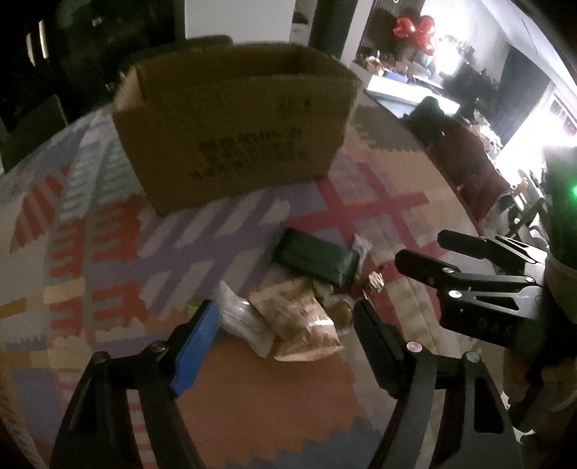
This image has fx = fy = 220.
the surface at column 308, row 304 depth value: 0.19 metres
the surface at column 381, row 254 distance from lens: 0.26 metres
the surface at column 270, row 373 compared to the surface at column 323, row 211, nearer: the surface at column 270, row 373
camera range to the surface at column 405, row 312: 0.23 metres
